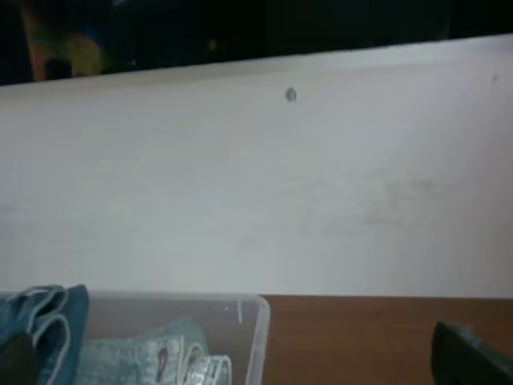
Projected onto the approach axis, the distance from the fingertips to the container seen at (233,317) comes to 9 inches.
